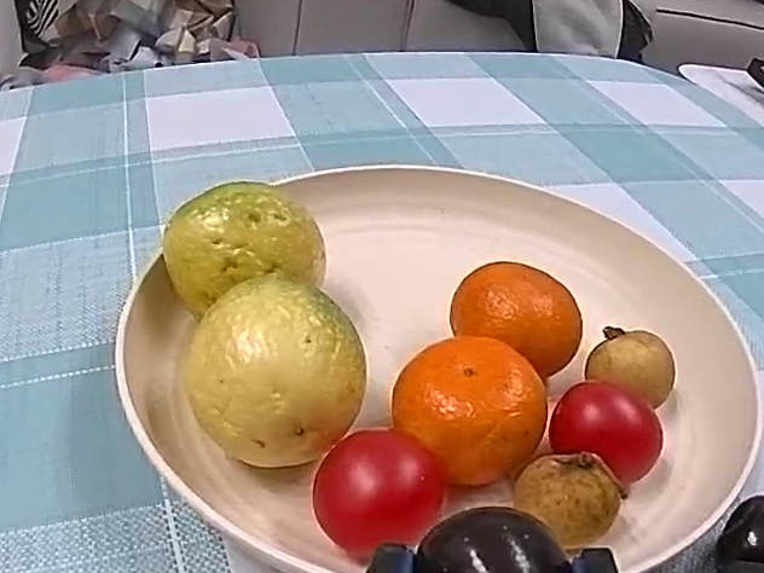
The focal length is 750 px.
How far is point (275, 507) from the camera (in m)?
0.214
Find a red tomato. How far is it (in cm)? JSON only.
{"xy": [381, 486], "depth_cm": 19.1}
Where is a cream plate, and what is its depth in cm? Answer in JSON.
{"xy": [401, 230], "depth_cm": 32.7}
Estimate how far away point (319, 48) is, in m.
1.165
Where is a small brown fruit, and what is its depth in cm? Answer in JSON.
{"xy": [576, 492], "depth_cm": 20.3}
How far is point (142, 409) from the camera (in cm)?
20.7
